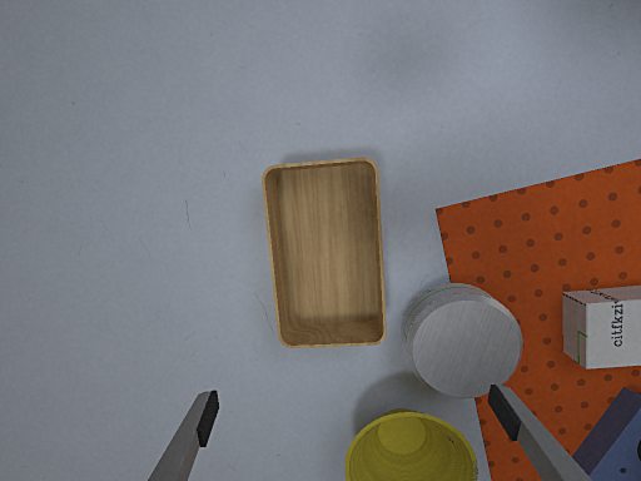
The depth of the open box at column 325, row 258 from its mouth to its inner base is 1.6 in.
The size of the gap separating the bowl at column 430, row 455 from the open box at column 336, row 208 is 2.2 in.
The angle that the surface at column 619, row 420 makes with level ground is 90°.
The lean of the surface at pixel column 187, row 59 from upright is 90°.
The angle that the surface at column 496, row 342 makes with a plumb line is 90°.
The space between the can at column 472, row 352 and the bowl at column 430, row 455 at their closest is 0.6 in.
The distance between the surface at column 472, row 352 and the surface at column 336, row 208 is 5.9 in.
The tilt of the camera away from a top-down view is 10°.
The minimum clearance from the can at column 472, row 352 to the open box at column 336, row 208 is 0.7 in.
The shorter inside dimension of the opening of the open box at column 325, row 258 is 3.0 in.
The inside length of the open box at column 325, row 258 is 5.2 in.
